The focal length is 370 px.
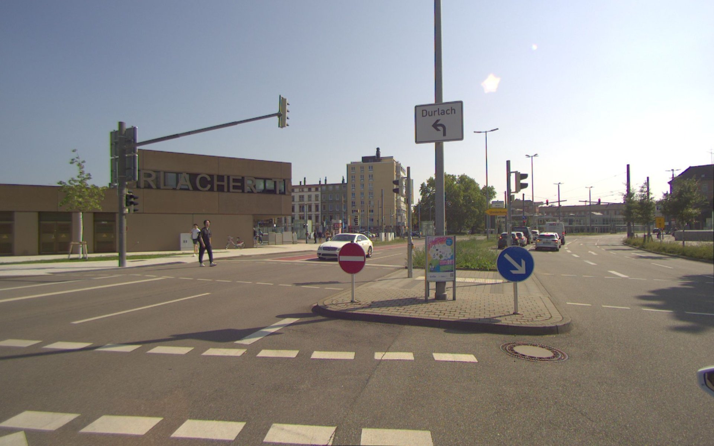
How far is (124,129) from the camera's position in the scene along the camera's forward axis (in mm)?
16692

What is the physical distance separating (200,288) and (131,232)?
74.4 feet

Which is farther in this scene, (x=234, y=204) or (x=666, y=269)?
(x=234, y=204)

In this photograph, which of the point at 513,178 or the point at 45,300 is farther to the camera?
the point at 513,178

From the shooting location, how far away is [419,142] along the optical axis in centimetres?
744

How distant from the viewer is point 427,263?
721 cm

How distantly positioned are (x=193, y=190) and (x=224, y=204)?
2.61 m

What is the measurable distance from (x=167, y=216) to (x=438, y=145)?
26997 mm

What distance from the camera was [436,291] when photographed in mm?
7431

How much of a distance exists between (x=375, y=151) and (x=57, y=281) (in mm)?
9212

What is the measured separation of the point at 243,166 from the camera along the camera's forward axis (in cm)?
3171

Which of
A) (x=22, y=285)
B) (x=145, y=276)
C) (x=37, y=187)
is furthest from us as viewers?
(x=37, y=187)

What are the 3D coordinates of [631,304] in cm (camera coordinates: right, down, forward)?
(561, 157, 755)

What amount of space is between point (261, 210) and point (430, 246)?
27.2 metres

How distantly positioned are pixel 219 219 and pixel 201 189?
2699 mm

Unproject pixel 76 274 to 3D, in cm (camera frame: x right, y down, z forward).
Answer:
(-911, 150, 1177)

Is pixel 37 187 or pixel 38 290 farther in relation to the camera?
pixel 37 187

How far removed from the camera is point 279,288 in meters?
9.15

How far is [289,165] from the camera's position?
3381 centimetres

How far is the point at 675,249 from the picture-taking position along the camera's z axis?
2433cm

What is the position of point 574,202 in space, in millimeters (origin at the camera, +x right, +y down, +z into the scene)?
(3448, -364, 5877)

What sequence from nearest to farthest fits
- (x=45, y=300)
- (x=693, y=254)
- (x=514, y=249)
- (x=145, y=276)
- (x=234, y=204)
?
(x=514, y=249) → (x=45, y=300) → (x=145, y=276) → (x=693, y=254) → (x=234, y=204)

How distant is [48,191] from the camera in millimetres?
24915
